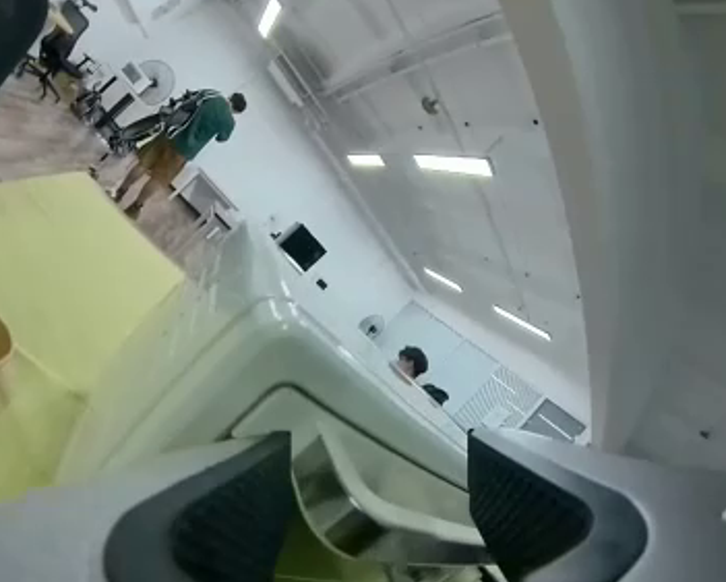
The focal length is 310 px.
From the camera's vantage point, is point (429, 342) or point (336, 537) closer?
point (336, 537)

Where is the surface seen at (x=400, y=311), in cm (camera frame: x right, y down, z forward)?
(76.1, 42.9, 636.0)

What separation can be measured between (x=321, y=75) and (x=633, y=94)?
202.22 inches

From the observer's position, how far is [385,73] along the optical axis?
11.710ft

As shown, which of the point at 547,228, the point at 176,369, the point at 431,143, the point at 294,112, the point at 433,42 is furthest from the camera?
the point at 294,112

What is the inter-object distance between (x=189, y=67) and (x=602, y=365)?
674.6cm

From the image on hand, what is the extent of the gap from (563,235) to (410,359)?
7.940 ft

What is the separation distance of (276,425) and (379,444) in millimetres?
57

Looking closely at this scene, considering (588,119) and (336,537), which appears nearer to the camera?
(336,537)

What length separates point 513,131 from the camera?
9.197 feet

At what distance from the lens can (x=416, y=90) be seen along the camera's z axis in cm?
343.3

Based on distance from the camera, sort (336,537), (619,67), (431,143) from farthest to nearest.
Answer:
1. (431,143)
2. (619,67)
3. (336,537)

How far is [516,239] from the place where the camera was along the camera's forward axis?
13.010ft

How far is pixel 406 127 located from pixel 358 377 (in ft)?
15.671

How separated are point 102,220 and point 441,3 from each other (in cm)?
321.7

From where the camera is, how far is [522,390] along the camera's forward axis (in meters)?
4.928

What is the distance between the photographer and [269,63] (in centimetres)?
468.0

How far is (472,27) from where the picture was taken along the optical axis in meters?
2.187

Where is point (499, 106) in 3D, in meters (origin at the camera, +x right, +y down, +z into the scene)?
(1.366, -1.886, 2.709)

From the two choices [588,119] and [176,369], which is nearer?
[176,369]

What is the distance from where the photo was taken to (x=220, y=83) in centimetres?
442.1

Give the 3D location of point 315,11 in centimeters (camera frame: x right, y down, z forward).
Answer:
(-73.0, -384.6, 342.4)

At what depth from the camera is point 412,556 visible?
0.111 m
